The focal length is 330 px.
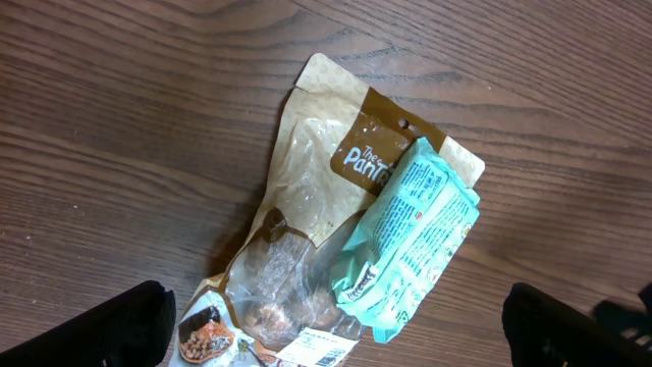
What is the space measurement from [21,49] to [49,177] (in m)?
0.076

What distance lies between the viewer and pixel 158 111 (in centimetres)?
20.8

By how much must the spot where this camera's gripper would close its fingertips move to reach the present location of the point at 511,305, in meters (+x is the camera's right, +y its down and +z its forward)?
(0.051, -0.001, -0.006)

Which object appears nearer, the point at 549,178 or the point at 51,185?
the point at 51,185

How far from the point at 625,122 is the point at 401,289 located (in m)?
0.228

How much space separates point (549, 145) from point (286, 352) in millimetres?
254

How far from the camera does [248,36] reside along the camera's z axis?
0.670 feet

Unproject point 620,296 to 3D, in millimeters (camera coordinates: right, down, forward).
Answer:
(282, 107, 314)

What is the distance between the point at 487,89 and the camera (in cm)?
23.7

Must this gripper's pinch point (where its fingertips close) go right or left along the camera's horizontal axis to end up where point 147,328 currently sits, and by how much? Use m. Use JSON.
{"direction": "left", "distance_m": 0.045}

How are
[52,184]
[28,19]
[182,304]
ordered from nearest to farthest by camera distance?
[28,19] → [52,184] → [182,304]

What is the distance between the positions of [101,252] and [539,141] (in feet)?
1.092

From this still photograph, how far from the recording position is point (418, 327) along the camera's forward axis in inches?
11.32

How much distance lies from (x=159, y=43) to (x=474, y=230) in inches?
10.33

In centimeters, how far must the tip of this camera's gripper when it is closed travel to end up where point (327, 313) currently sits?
14.4

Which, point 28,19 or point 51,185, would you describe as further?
point 51,185

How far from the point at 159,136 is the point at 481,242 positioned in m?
0.256

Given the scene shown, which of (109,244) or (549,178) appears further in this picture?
(549,178)

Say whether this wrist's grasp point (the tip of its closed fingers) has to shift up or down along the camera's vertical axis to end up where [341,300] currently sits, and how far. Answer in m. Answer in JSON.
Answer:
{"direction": "down", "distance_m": 0.040}

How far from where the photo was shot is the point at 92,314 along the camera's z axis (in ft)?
0.235

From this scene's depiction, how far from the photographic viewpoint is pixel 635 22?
241 mm

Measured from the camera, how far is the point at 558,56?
0.239 m

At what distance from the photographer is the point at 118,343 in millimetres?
74

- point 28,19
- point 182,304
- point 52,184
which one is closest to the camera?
point 28,19

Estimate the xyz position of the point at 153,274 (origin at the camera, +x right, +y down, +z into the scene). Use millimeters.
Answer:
(-126, 65, 237)

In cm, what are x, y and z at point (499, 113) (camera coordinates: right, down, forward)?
(12.8, -5.2, 24.4)

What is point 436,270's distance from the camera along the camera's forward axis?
22.6 cm
